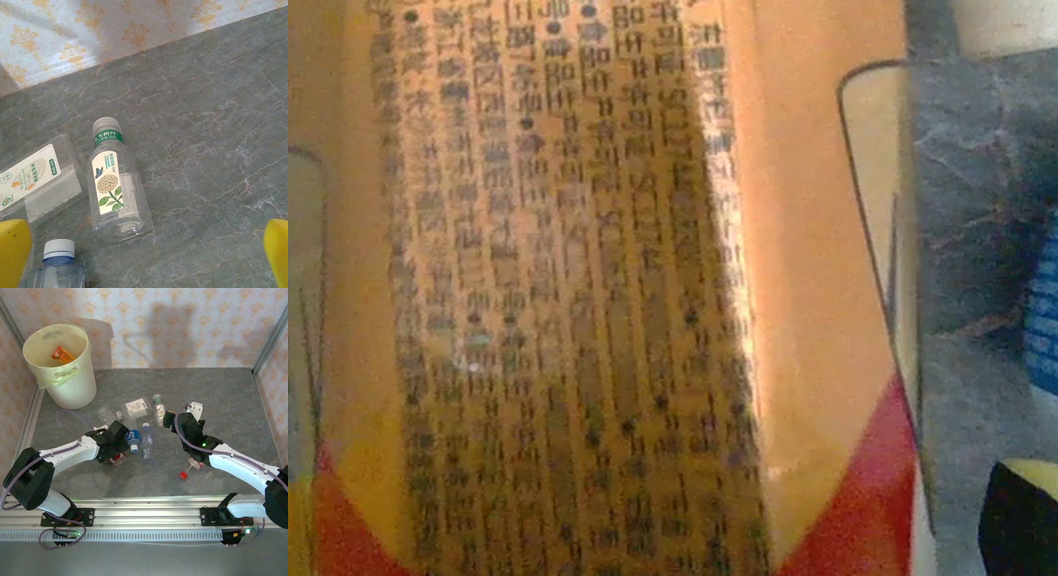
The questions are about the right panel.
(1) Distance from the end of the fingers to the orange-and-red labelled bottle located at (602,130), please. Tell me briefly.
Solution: Straight-line range from the fingertips to the orange-and-red labelled bottle located at (602,130): 5.1 centimetres.
